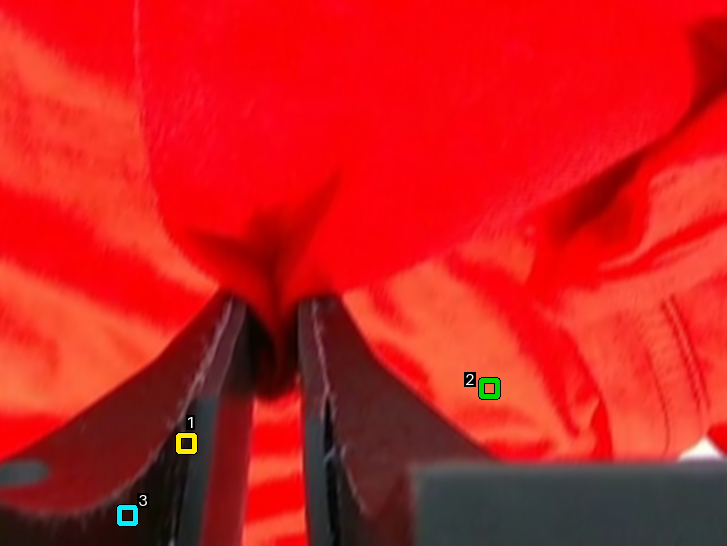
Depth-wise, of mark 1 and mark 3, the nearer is mark 3.
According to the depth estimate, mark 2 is twenty-five centimetres from the camera.
